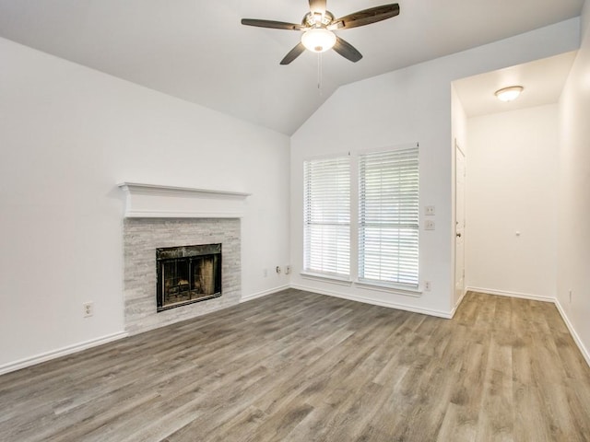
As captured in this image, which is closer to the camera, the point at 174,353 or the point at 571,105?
the point at 174,353

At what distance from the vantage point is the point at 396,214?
4.03 meters

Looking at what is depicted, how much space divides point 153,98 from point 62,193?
139 centimetres

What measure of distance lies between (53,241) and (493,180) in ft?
18.9

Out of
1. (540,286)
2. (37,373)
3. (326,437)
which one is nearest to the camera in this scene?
(326,437)

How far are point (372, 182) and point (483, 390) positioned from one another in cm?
276

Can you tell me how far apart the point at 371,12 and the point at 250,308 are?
3.47 m

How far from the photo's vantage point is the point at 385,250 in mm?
4141

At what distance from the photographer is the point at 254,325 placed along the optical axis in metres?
3.42

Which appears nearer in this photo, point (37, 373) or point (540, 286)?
point (37, 373)

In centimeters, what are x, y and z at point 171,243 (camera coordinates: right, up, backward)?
(-144, -26, -347)

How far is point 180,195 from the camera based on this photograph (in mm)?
3445

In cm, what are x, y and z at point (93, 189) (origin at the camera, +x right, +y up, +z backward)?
(-194, 31, -288)

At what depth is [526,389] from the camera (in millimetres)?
2168

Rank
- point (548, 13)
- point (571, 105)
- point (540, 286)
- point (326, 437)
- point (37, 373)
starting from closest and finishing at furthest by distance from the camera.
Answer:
1. point (326, 437)
2. point (37, 373)
3. point (548, 13)
4. point (571, 105)
5. point (540, 286)

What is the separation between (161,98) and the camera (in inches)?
134

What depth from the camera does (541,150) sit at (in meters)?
4.40

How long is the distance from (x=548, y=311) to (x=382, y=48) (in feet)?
13.0

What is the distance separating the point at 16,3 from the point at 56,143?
3.36ft

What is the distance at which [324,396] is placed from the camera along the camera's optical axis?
2.08 meters

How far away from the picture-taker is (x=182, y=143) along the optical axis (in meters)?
3.61

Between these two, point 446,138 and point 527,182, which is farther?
point 527,182

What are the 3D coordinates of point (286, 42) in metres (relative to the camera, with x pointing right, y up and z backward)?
(-0.10, 2.00, -3.35)
